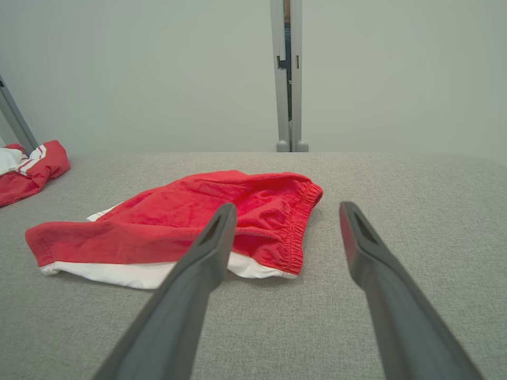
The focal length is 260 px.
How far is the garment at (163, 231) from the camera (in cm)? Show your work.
Real size ≈ 31.4 cm
Edge pixels: (27, 242), (307, 220)
Size in pixels = sqrt((307 - 27)^2 + (242 - 220)^2) = 281 px
Depth = focal length * real size / size in pixels = 260 * 31.4 / 281 = 29.1 cm
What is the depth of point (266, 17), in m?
0.710
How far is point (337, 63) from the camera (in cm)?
74.8
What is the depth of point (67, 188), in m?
0.448
